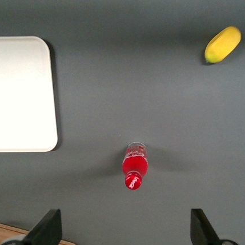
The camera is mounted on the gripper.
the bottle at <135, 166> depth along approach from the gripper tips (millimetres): 251
